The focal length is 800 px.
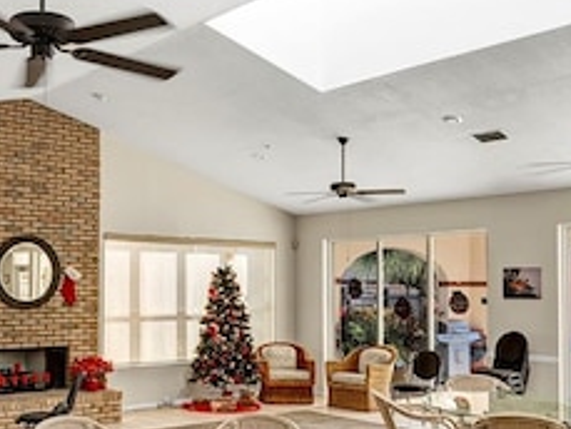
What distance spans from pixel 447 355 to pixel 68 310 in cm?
492

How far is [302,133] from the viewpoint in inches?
333

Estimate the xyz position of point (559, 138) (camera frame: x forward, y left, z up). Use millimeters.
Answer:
(7677, -2477, 681)

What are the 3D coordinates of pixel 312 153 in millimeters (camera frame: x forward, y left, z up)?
(9066, -275, 673)

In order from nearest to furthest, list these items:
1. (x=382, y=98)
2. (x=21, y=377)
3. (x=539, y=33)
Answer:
(x=539, y=33) → (x=382, y=98) → (x=21, y=377)

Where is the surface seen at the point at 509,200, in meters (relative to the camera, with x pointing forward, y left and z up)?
(9.82, -2.62, 0.14)

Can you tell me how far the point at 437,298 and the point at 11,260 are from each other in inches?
216

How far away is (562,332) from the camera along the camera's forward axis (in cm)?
921

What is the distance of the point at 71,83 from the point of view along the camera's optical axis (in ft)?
28.2

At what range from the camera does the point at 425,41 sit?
660 centimetres

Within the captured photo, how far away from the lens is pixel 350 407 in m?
10.3

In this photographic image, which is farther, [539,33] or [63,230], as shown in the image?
[63,230]

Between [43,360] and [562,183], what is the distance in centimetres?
626

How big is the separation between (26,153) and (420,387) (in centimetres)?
551

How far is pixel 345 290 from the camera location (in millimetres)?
11722

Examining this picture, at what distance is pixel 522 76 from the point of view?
21.1 ft

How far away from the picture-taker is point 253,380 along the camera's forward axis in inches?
414

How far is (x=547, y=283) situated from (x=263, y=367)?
371 centimetres

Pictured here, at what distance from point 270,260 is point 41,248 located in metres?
3.75

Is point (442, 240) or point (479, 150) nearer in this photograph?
point (479, 150)

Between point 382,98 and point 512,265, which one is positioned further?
point 512,265

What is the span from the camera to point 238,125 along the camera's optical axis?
8.61 meters

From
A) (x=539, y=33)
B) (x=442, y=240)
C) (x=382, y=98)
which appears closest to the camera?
(x=539, y=33)
